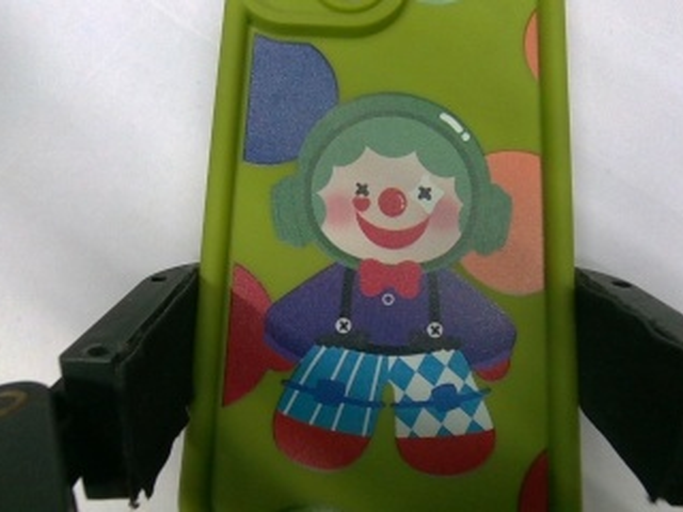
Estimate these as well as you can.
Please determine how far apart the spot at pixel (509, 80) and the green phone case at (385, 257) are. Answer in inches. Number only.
1.6
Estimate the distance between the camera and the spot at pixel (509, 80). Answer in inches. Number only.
3.4
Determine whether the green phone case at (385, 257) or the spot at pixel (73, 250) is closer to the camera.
green phone case at (385, 257)
